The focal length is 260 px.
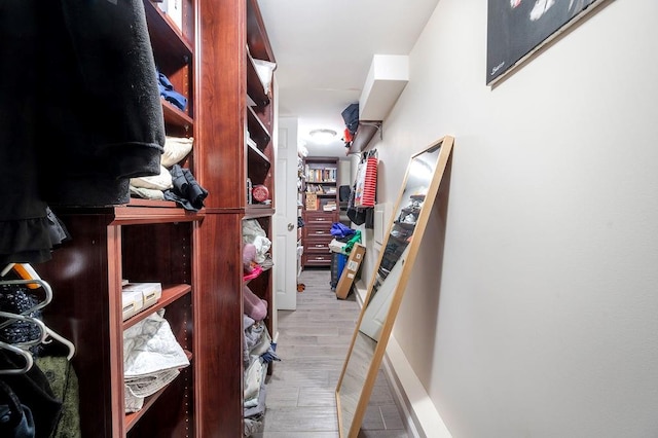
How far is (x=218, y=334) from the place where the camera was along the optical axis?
45.3 inches

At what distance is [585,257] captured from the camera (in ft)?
1.95

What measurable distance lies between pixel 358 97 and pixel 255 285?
207 centimetres

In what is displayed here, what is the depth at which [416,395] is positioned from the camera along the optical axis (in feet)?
4.74

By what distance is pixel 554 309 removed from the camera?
0.67 m

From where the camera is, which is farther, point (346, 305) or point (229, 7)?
point (346, 305)

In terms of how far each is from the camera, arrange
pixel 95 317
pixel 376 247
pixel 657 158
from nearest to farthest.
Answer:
pixel 657 158
pixel 95 317
pixel 376 247

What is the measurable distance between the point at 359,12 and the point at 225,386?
1.99 meters

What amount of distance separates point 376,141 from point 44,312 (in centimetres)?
289

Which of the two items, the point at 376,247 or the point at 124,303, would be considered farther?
the point at 376,247

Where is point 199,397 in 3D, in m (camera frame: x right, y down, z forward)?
(-0.55, 0.76, 1.11)

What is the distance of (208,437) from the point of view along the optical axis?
1.13 metres

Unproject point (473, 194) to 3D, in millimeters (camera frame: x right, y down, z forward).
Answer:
(579, -97, 1046)

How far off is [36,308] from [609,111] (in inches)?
49.8

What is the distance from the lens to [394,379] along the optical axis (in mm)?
1711

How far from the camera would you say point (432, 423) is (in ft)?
4.09

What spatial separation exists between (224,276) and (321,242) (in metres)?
4.05

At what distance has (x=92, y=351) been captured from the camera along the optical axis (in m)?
0.66

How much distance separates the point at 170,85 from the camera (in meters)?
0.94

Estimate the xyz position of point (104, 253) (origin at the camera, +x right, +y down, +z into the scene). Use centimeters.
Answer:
(-56, 9, 65)

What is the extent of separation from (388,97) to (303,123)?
5.10 ft

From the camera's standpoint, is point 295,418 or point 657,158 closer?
point 657,158

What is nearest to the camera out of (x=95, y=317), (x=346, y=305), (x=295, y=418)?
(x=95, y=317)
